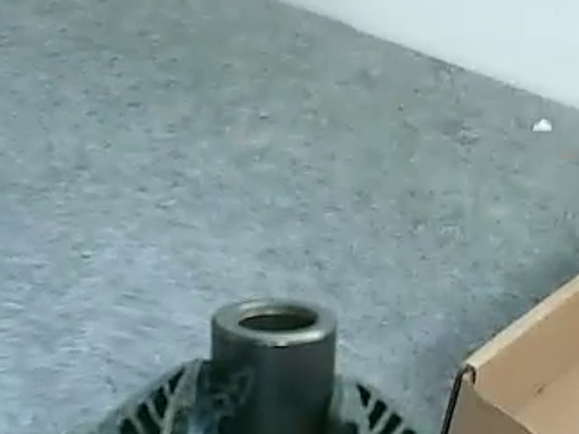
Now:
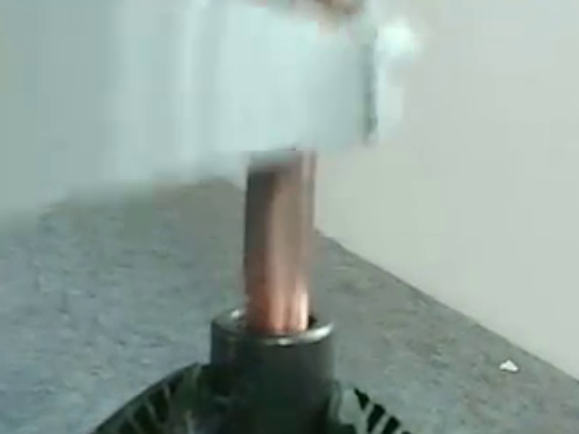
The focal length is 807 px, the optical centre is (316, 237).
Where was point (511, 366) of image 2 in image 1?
[545, 126]
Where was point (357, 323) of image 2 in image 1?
[375, 114]
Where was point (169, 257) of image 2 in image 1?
[173, 85]
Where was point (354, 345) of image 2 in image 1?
[373, 139]
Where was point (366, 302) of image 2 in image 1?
[385, 87]
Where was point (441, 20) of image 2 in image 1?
out of view
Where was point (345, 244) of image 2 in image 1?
[355, 26]
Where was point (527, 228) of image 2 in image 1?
out of view
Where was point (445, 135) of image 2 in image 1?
out of view
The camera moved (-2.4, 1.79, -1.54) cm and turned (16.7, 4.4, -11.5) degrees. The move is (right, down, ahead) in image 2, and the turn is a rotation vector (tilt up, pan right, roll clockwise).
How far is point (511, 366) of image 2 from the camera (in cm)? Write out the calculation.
Same point in image 1: (545, 126)
Lens distortion: small
With the camera's turn undone = (545, 126) rotated by (-16.7, -4.4, 11.5) degrees = (475, 403)
Parallax in y = 403 − 366 = 37 px
Pixels from centre = 403 − 237 = 166 px
Depth = (focal length × move down − pixels from centre × move ahead) ÷ parallax = (807 × 1.79 − 166 × (-1.54)) ÷ 37 = (1444.53 − (-255.64)) ÷ 37 = 1700.17 ÷ 37 = 46.0 cm
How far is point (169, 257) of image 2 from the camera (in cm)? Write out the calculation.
Same point in image 1: (173, 85)
Lens distortion: small
With the camera's turn undone = (173, 85) rotated by (-16.7, -4.4, 11.5) degrees = (121, 289)
Parallax in x = 121 − 169 = -48 px
Pixels from centre = 121 − 316 = -195 px
Depth = (focal length × move right − pixels from centre × move ahead) ÷ parallax = (807 × (-2.4) − (-195) × (-1.54)) ÷ (-48) = (-1936.8 − 300.3) ÷ (-48) = -2237.1 ÷ (-48) = 46.6 cm
